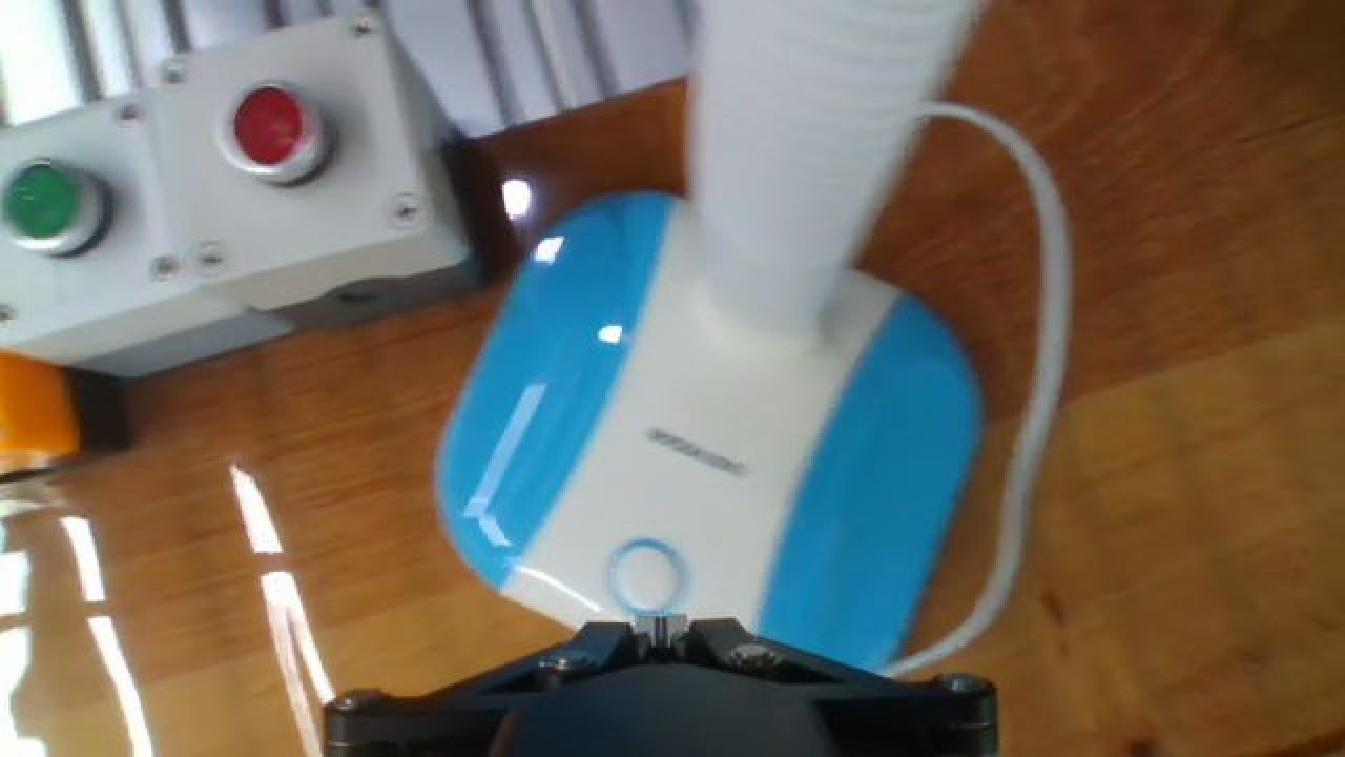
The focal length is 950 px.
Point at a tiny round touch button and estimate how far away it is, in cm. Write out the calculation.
Position in the image: (646, 570)
Edge pixels: (610, 576), (684, 576)
Size in pixels = 684 - 610 = 74 px
True size ≈ 2.5 cm
Distance from the camera = focal length · true size / size in pixels = 950 · 2.5 / 74 = 32.1 cm
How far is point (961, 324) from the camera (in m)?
0.355
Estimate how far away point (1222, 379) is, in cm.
35.0
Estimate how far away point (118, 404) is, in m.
0.358
